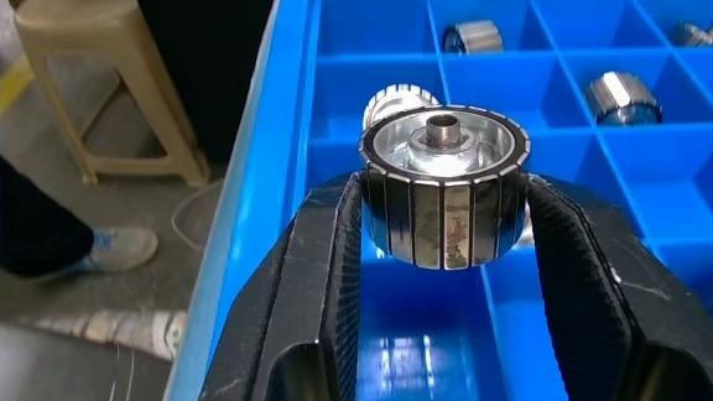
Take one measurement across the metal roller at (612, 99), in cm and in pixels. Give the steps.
True size ≈ 2.8 cm
Opposite edges: (586, 99), (655, 99)
Size in pixels = 655 - 586 = 69 px
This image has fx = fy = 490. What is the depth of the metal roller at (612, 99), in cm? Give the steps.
Distance = focal length * true size / size in pixels = 490 * 2.8 / 69 = 19.9 cm
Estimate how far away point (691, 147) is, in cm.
19.8
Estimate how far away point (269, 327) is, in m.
0.060
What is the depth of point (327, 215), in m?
0.078
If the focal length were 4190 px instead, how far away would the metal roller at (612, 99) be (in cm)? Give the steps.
Distance = focal length * true size / size in pixels = 4190 * 2.8 / 69 = 170.0 cm
